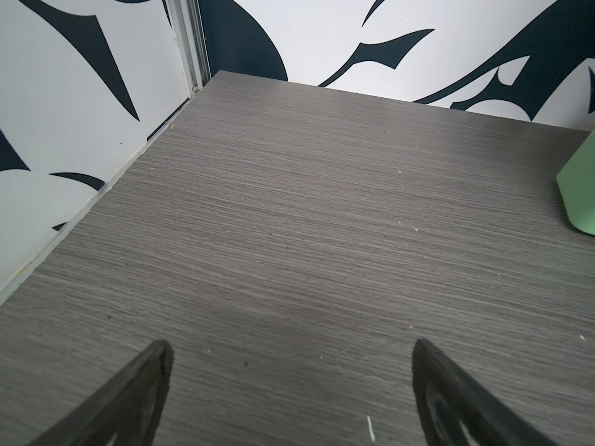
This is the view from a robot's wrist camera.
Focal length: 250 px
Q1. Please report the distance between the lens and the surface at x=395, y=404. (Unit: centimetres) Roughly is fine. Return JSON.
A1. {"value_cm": 15}

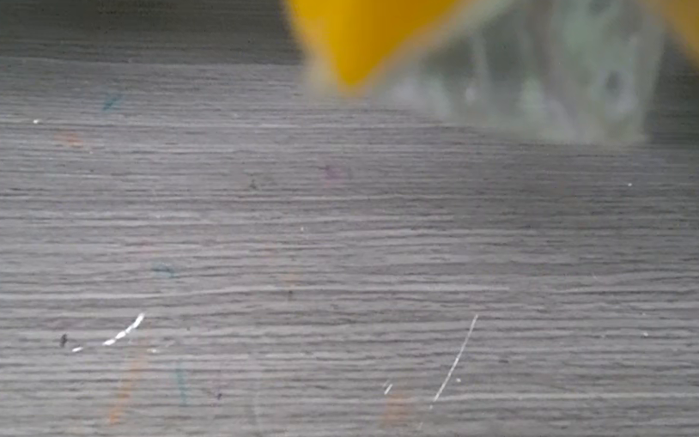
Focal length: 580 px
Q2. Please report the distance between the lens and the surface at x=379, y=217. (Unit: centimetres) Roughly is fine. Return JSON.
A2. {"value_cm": 18}

